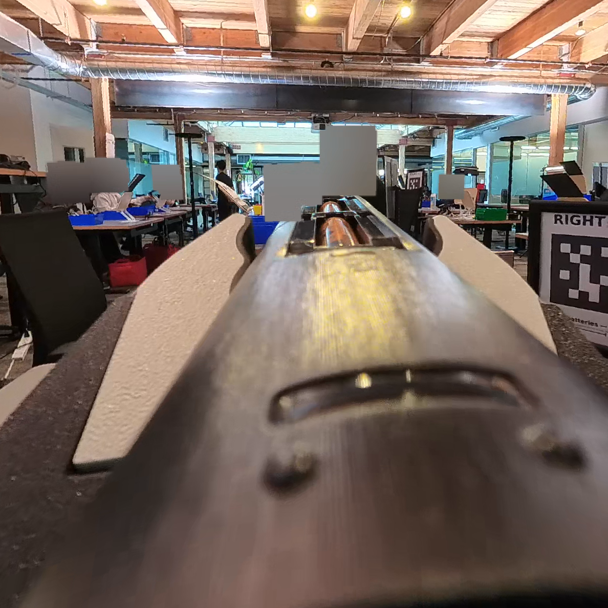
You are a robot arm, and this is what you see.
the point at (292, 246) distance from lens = 95 millimeters
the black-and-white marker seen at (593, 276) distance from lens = 763 millimeters
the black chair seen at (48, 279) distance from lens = 1417 millimeters
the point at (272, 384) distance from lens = 56 millimeters
